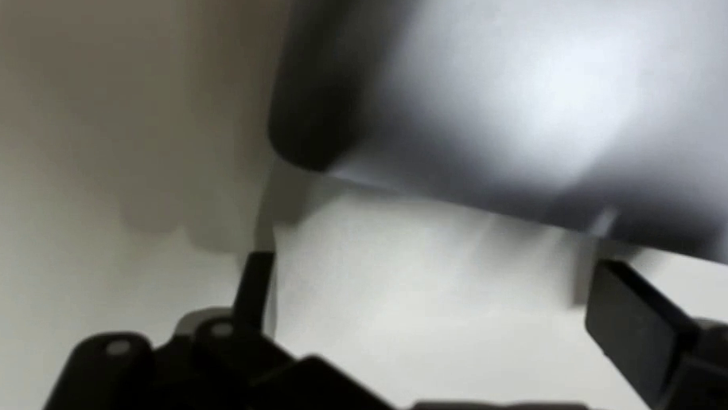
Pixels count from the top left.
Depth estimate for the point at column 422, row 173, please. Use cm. 13.9
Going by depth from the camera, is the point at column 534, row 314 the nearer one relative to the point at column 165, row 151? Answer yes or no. No.
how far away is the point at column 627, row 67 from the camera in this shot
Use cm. 13.3
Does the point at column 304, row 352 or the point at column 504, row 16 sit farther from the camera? point at column 304, row 352
